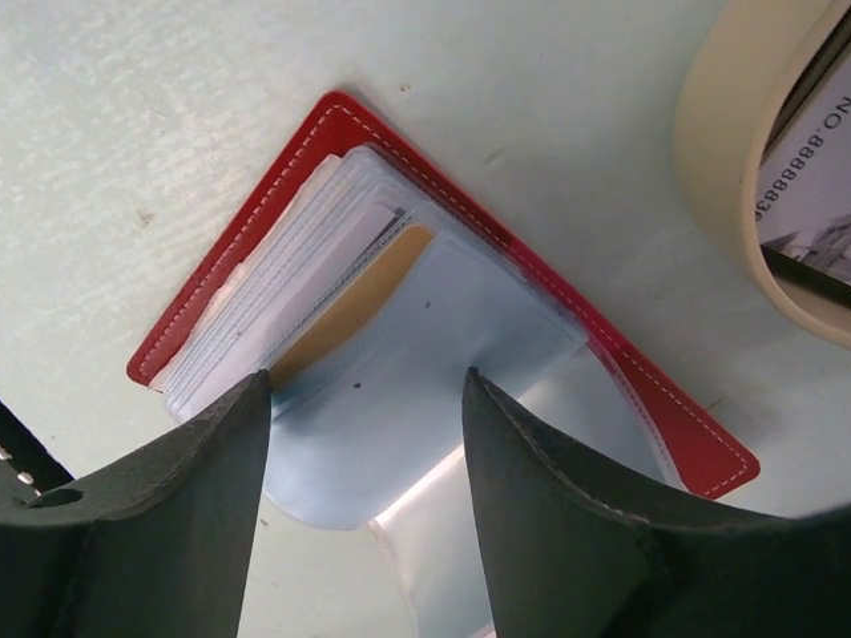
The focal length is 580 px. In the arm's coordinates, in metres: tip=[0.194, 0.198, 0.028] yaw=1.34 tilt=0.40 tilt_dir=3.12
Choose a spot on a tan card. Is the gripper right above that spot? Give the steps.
Tan card: at (357, 306)
Where the gripper would land: (366, 384)
Error right in the picture ≈ -0.002 m
Error up in the picture ≈ 0.025 m
Picture right, in the arm's axes = (cos(yaw), sin(yaw)) = (cos(1.34), sin(1.34)) = (0.229, 0.973)
Picture up, in the arm's axes = (-sin(yaw), cos(yaw)) = (-0.973, 0.229)
Move = error right × picture right + error up × picture up = -0.002 × (0.229, 0.973) + 0.025 × (-0.973, 0.229) = (-0.025, 0.004) m
Target = tip + move = (0.194, 0.198) + (-0.025, 0.004) = (0.169, 0.202) m
Length of the move = √((-0.025)² + 0.004²) = 0.025 m
Lined up (within 0.02 m)? 0.025 ≥ 0.02, so no
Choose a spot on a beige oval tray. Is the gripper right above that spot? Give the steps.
Beige oval tray: at (767, 36)
Where the gripper would land: (366, 384)
Error right in the picture ≈ 0.067 m
Error up in the picture ≈ 0.083 m
Picture right, in the arm's axes = (cos(yaw), sin(yaw)) = (cos(1.34), sin(1.34)) = (0.229, 0.973)
Picture up, in the arm's axes = (-sin(yaw), cos(yaw)) = (-0.973, 0.229)
Move = error right × picture right + error up × picture up = 0.067 × (0.229, 0.973) + 0.083 × (-0.973, 0.229) = (-0.065, 0.084) m
Target = tip + move = (0.194, 0.198) + (-0.065, 0.084) = (0.129, 0.282) m
Length of the move = √((-0.065)² + 0.084²) = 0.106 m
Lined up (within 0.02 m)? 0.106 ≥ 0.02, so no
